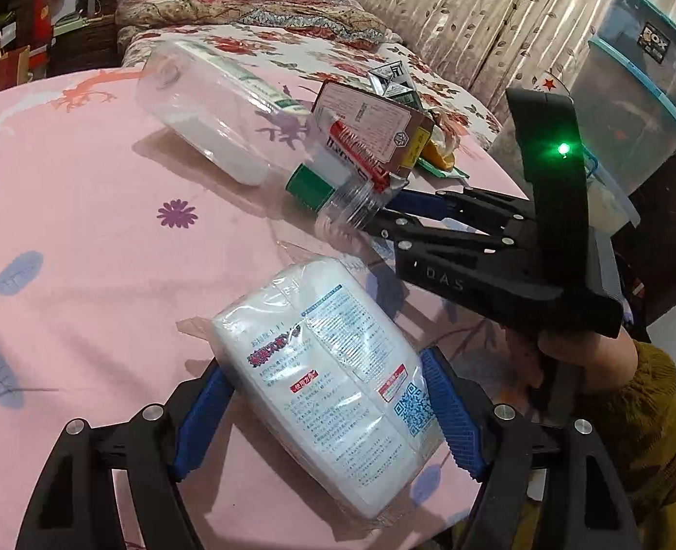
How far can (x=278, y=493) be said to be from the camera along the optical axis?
0.341 feet

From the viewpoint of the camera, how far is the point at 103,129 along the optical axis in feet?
0.600

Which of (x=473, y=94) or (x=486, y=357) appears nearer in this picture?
(x=486, y=357)

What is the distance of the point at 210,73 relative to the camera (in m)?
0.153

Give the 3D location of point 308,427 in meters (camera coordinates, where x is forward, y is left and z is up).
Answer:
(0.084, 0.009, -0.047)

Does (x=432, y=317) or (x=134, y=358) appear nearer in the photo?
(x=134, y=358)

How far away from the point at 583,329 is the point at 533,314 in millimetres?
33

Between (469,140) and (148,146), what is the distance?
1.967 feet

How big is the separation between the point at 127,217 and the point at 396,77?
0.955ft

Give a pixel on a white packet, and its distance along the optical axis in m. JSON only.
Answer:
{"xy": [334, 389], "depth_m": 0.092}

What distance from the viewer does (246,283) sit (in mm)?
156

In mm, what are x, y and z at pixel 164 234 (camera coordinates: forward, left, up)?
(152, 101, 24)

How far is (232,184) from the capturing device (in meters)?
0.195

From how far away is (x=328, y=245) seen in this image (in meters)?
0.196

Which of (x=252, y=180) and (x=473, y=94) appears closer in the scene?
(x=252, y=180)

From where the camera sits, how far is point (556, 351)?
11.7cm

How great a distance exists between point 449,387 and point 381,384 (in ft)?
0.079

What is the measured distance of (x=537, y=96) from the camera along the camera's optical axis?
0.079 m
